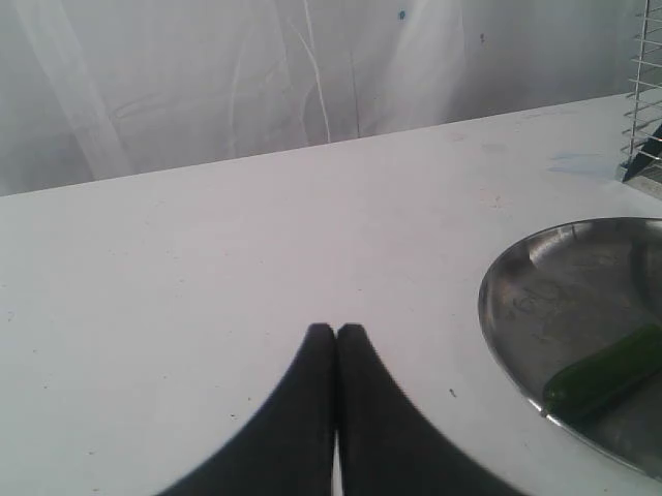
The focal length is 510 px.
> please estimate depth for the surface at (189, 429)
31.7 cm
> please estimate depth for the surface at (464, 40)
70.9 cm
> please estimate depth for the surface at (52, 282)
48.7 cm
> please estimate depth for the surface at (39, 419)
33.9 cm
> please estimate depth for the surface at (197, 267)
48.2 cm
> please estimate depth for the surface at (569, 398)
28.7 cm
